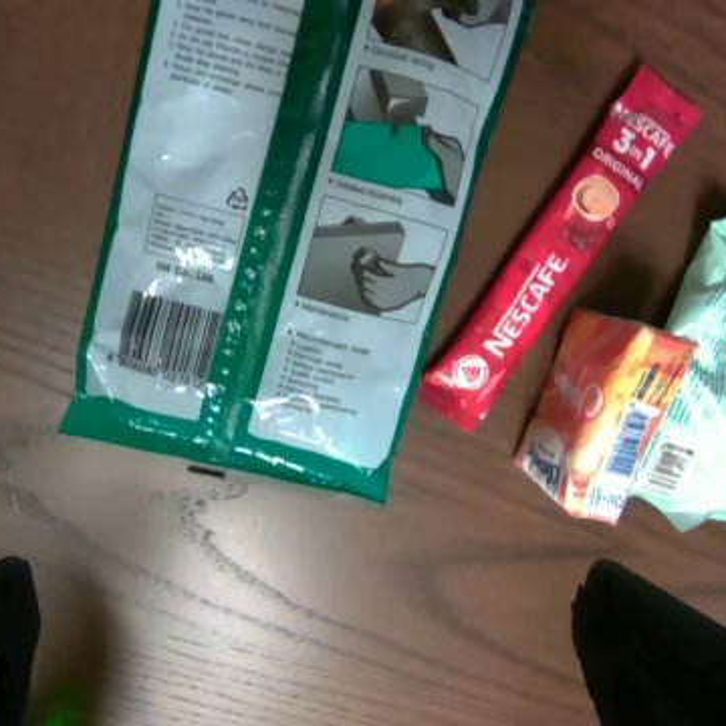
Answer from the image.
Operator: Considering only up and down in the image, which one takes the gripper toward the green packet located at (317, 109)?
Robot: up
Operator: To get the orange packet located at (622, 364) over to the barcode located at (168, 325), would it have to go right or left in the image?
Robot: left
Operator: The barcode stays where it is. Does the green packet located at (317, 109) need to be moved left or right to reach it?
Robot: left
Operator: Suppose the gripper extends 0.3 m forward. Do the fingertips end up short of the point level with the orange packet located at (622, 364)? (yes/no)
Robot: No
